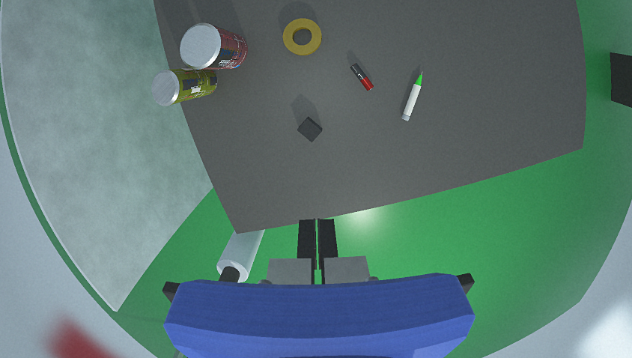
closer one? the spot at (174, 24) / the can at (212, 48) The nearer one is the can at (212, 48).
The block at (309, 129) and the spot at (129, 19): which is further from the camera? My answer is the spot at (129, 19).
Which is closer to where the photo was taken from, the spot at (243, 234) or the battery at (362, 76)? Pretty sure it's the battery at (362, 76).
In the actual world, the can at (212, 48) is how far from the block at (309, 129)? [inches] Somewhere around 8.1 inches.
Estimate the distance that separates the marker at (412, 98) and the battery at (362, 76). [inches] Close to 3.8 inches.
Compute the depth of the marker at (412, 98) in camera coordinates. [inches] It's about 14.7 inches away.
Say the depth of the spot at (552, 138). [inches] About 15.2 inches.
